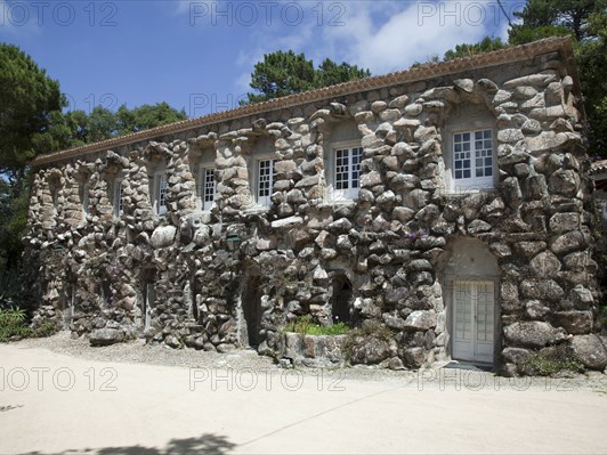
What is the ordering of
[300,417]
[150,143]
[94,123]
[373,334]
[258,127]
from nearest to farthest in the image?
[300,417] → [373,334] → [258,127] → [150,143] → [94,123]

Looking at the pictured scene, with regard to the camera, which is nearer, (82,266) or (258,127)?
(258,127)

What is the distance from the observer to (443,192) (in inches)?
403

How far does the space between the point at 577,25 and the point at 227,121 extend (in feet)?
63.5

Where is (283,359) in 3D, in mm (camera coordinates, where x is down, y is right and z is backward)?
(2617, -395, -10248)

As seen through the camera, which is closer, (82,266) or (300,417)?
(300,417)

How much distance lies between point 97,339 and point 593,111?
18050 millimetres

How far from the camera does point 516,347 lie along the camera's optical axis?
877 centimetres

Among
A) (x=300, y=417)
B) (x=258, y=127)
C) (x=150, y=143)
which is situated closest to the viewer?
(x=300, y=417)

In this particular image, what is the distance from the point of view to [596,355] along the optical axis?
8.18 metres

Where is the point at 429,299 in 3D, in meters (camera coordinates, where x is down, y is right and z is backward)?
(1.37, 2.40, -9.88)

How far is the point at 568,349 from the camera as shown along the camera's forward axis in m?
8.35

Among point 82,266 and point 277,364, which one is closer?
point 277,364

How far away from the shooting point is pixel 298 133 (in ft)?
39.9

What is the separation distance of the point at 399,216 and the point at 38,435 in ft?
23.5

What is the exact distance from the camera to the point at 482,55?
377 inches

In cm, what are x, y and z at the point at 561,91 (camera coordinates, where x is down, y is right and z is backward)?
(-232, 442, -889)

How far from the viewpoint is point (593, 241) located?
32.6 ft

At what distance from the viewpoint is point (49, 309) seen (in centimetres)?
1740

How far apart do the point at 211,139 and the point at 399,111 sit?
5.51 m

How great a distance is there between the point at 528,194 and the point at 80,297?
13631 mm

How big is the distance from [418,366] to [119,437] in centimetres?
552

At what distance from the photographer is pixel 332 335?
10.1 meters
